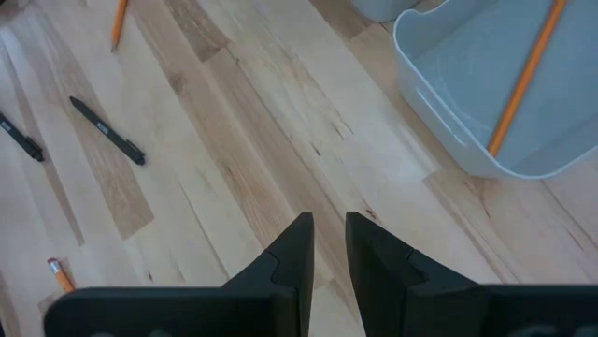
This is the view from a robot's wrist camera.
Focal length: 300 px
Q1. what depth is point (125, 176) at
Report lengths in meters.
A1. 0.339 m

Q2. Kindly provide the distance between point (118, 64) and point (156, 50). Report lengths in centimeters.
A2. 5.5 cm

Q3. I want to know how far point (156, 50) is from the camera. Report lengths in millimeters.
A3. 354 mm

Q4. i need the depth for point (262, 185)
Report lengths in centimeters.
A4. 29.9 cm

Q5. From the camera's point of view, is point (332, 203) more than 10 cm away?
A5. yes

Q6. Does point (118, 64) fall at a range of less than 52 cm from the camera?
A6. yes

